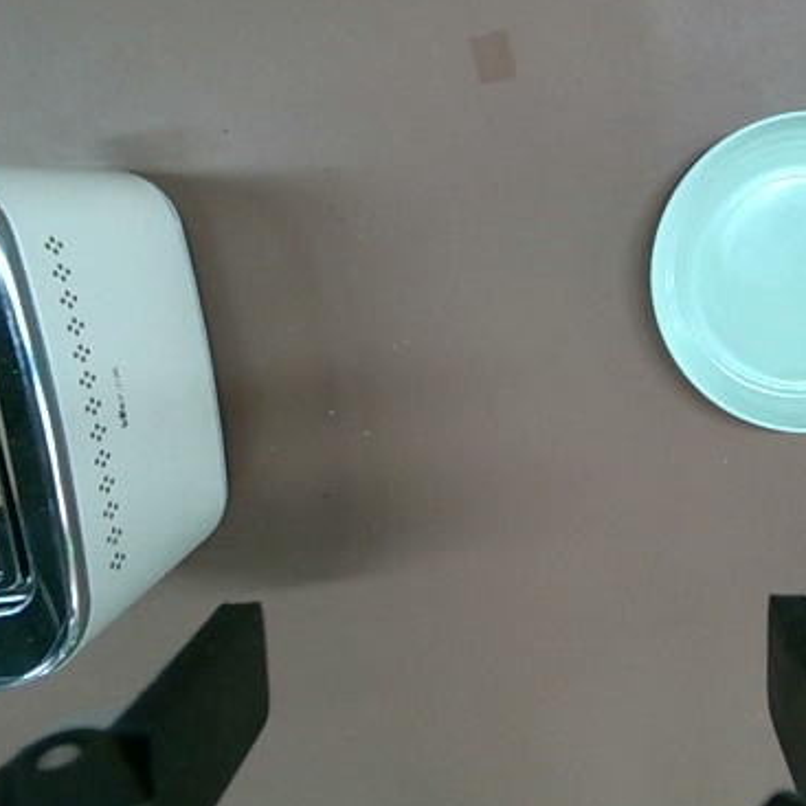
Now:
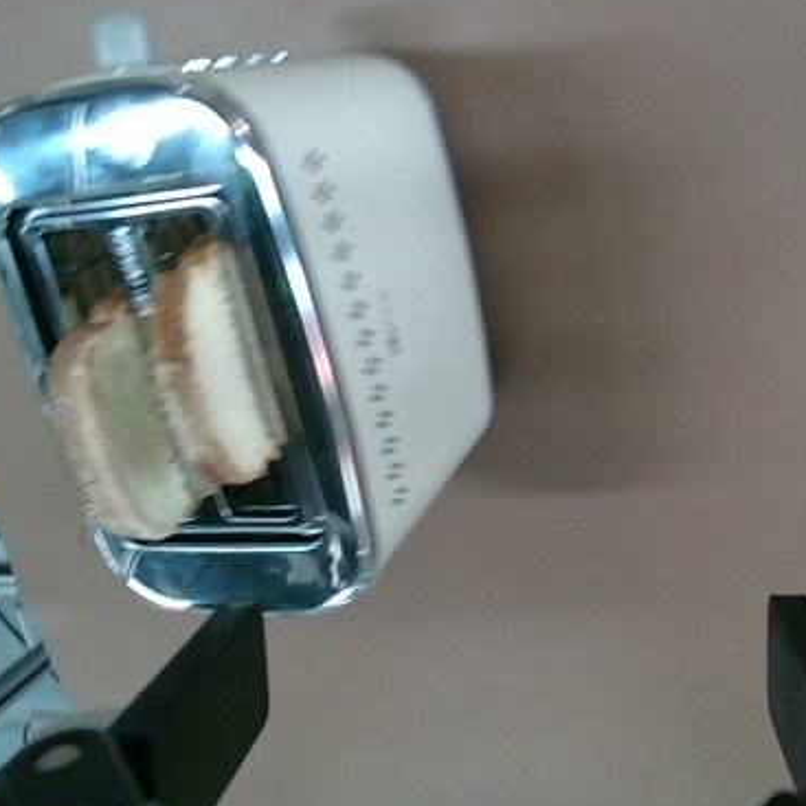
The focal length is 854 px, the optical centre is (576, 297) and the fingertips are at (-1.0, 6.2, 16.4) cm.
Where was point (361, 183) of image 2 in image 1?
[100, 271]
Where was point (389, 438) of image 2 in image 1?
[111, 503]
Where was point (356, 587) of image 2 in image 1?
[62, 657]
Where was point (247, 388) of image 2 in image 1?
out of view
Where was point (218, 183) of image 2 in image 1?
out of view
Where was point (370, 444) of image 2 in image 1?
[90, 506]
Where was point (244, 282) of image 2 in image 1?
out of view
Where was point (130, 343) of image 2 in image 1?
out of view
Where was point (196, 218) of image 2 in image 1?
out of view
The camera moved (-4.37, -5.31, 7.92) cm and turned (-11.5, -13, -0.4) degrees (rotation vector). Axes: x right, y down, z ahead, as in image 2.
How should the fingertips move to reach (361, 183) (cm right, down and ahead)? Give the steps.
Match in image 1: (100, 271)
Lens distortion: small
Without the rotation = (100, 271) rotated by (11.5, 13, 0.4) degrees = (322, 103)
Shift in y = 103 − 183 = -80 px
Pixels from centre = 103 − 297 = -194 px
Depth = (focal length × move down − pixels from centre × move ahead) ÷ shift = (854 × (-5.31) − (-194) × 7.92) ÷ (-80) = (-4534.74 − (-1536.48)) ÷ (-80) = -2998.26 ÷ (-80) = 37.5 cm
Right of the camera = (x − centre x) × depth ÷ focal length = (361 − 576) × 37.5 ÷ 854 = -9.4 cm
Down from the camera = (y − centre y) × depth ÷ focal length = (183 − 297) × 37.5 ÷ 854 = -5.0 cm
Offset = (right, down, depth) − fingertips = (-9.4, -5.0, 37.5) − (-1.0, 6.2, 16.4) = (-8.4, -11.2, 21.1) cm
Between the fingers? no
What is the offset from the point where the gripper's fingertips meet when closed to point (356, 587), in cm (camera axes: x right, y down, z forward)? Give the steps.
Match in image 1: (62, 657)
Lens distortion: small
Without the rotation = (62, 657) rotated by (11.5, 13, 0.4) degrees = (317, 442)
Shift in y = 442 − 587 = -145 px
Pixels from centre = 442 − 297 = 145 px
Depth = (focal length × move down − pixels from centre × move ahead) ÷ shift = (854 × (-5.31) − 145 × 7.92) ÷ (-145) = (-4534.74 − 1148.4) ÷ (-145) = -5683.14 ÷ (-145) = 39.2 cm
Right of the camera = (x − centre x) × depth ÷ focal length = (356 − 576) × 39.2 ÷ 854 = -10.1 cm
Down from the camera = (y − centre y) × depth ÷ focal length = (587 − 297) × 39.2 ÷ 854 = 13.3 cm
Offset = (right, down, depth) − fingertips = (-10.1, 13.3, 39.2) − (-1.0, 6.2, 16.4) = (-9.1, 7.1, 22.8) cm
Between the fingers? no
